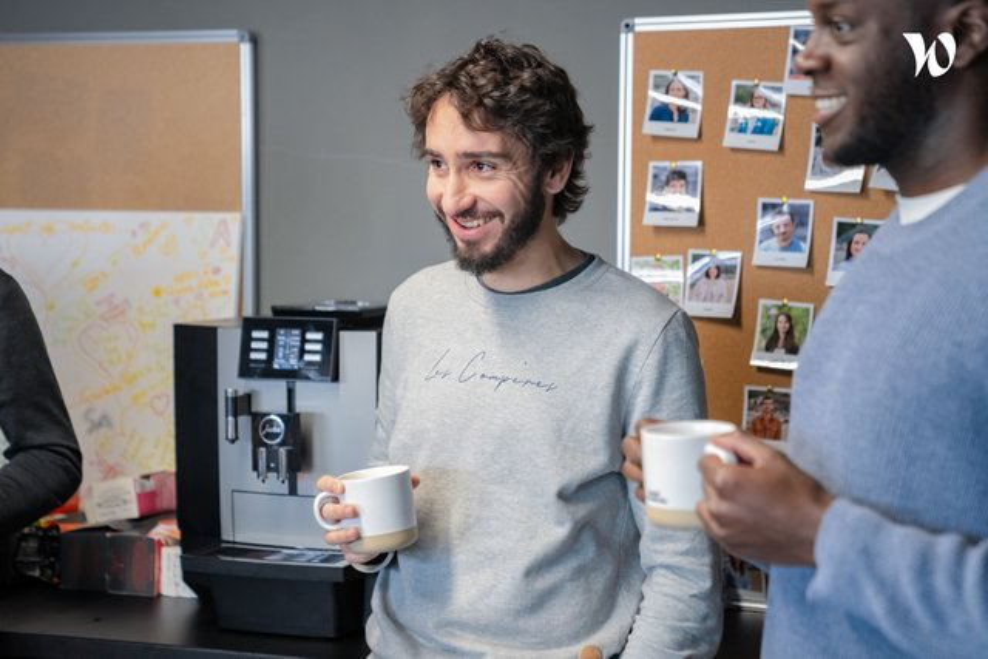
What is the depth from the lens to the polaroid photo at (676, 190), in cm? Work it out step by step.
Edge pixels: (672, 161), (672, 228)
True span across the line of sight ≈ 13.6 cm
Span in pixels = 228 - 161 = 67 px
Focal length ≈ 1180 px
Depth = focal length × true span / span in pixels = 1180 × 13.6 / 67 = 239.5 cm
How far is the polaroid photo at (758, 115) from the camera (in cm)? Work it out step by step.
Edge pixels: (754, 80), (754, 151)
True span across the line of sight ≈ 14.1 cm
Span in pixels = 151 - 80 = 71 px
Depth = focal length × true span / span in pixels = 1180 × 14.1 / 71 = 234.3 cm
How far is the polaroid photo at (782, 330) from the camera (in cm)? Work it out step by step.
Edge pixels: (785, 299), (775, 370)
True span across the line of sight ≈ 14.3 cm
Span in pixels = √((785 - 775)² + (370 - 299)²) = 72 px
Depth = focal length × true span / span in pixels = 1180 × 14.3 / 72 = 234.4 cm
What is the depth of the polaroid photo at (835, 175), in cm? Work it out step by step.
Edge pixels: (814, 124), (814, 192)
True span across the line of sight ≈ 13.4 cm
Span in pixels = 192 - 124 = 68 px
Depth = focal length × true span / span in pixels = 1180 × 13.4 / 68 = 232.5 cm
